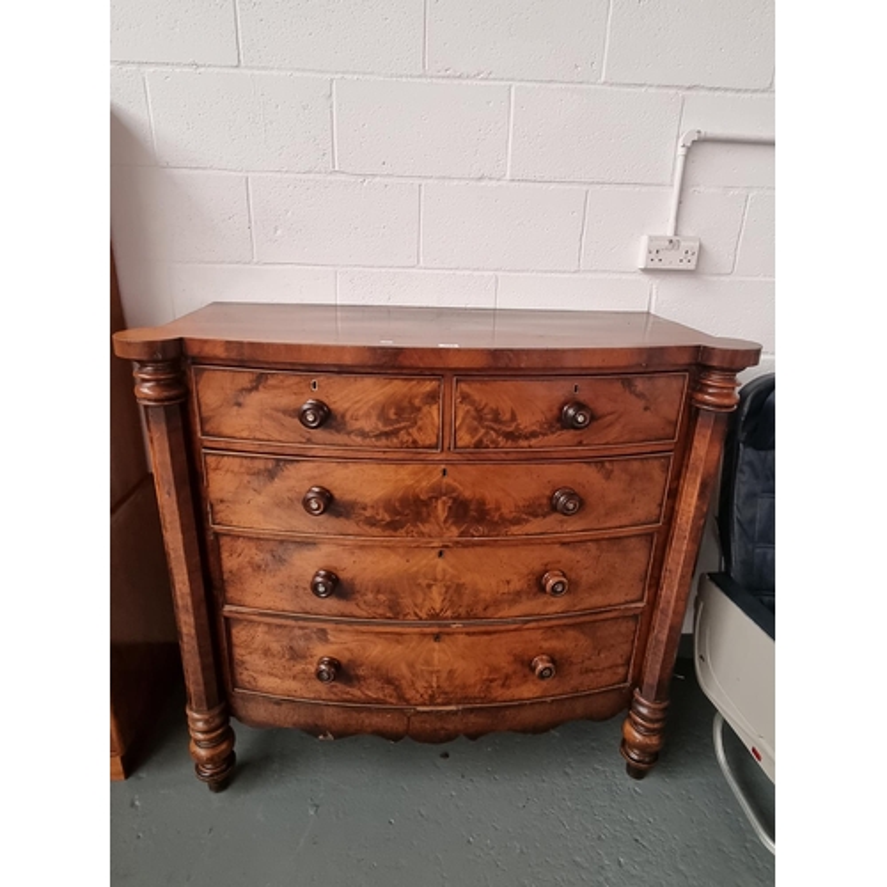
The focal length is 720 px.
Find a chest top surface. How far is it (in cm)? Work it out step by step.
Position in the image: (433, 339)
Opposite edges: (119, 334), (758, 350)
Apparent span = sqrt((758 - 119)^2 + (350 - 334)^2) = 639 px
Real span: about 128.0 cm
Distance = focal length * real span / apparent span = 720 * 128.0 / 639 = 144.2 cm
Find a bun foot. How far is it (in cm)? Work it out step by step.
Position in the image: (643, 735)
Opposite edges: (635, 777), (648, 703)
Apparent span = sqrt((648 - 635)^2 + (777 - 703)^2) = 75 px
Real span: about 18.1 cm
Distance = focal length * real span / apparent span = 720 * 18.1 / 75 = 173.8 cm
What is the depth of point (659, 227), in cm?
190.9
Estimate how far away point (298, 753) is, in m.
1.862
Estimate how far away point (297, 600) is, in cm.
155.8
